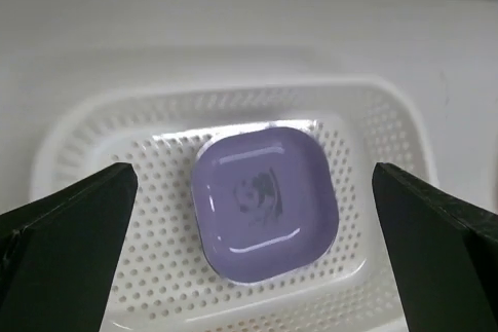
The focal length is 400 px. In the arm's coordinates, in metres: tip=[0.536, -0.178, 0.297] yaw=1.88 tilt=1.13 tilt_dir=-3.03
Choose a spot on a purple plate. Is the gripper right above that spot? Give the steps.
Purple plate: pixel (265, 204)
Where the gripper would land: (159, 196)
Offset right in the picture ≈ 0.106 m
Offset up in the picture ≈ -0.008 m
Picture right, in the arm's axes = (cos(yaw), sin(yaw)) = (cos(1.88), sin(1.88)) = (-0.304, 0.953)
Picture up, in the arm's axes = (-sin(yaw), cos(yaw)) = (-0.953, -0.304)
Move = offset right × picture right + offset up × picture up = 0.106 × (-0.304, 0.953) + (-0.008) × (-0.953, -0.304) = (-0.025, 0.103) m
Target = tip + move = (0.536, -0.178) + (-0.025, 0.103) = (0.511, -0.075) m
Distance to move = √((-0.025)² + 0.103²) = 0.106 m
Lined up (within 0.02 m)? 0.106 ≥ 0.02, so no
